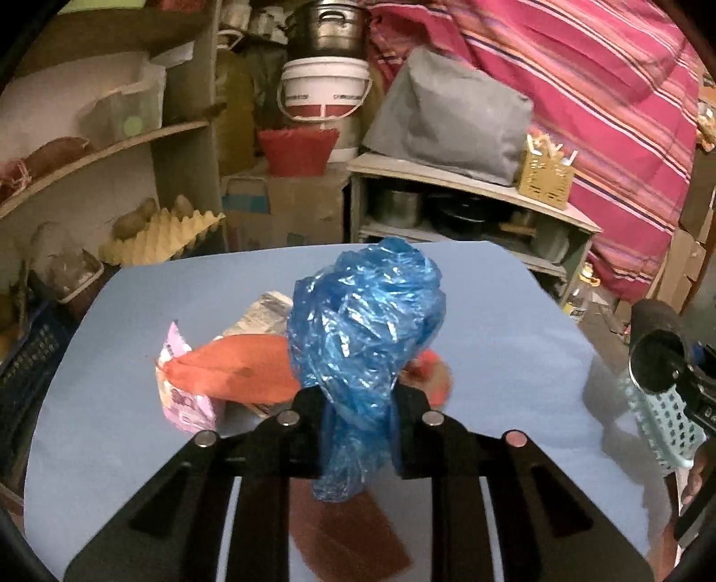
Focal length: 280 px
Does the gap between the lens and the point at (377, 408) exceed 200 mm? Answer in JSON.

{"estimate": false}

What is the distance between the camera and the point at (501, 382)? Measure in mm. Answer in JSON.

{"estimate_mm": 241}

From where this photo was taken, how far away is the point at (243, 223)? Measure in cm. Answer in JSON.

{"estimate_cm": 69.5}

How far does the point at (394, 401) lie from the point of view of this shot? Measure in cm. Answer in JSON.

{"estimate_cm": 8.9}

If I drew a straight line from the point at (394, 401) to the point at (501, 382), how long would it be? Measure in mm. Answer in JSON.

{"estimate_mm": 208}

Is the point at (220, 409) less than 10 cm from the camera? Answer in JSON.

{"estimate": false}

